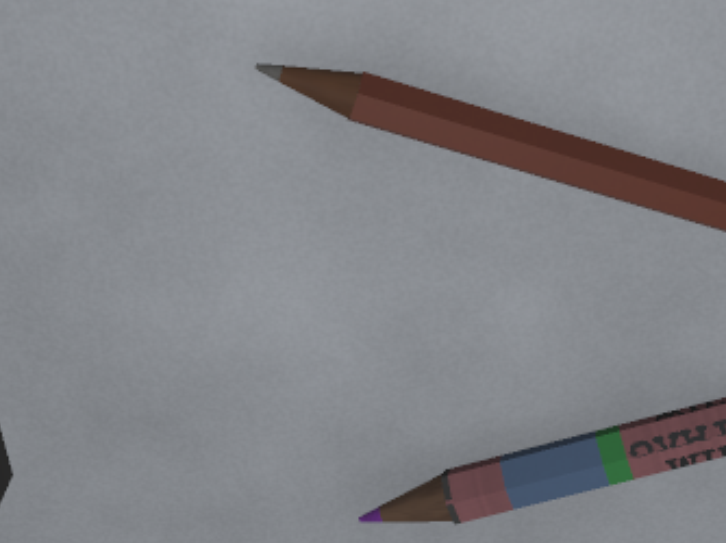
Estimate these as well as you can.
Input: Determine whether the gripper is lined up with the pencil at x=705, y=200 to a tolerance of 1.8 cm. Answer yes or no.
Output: No
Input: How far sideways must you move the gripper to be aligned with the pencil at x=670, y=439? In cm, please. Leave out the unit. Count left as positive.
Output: -3.5
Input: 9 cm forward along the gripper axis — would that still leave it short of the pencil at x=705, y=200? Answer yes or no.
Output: No
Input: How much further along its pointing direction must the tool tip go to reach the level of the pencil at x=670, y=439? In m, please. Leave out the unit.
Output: 0.039
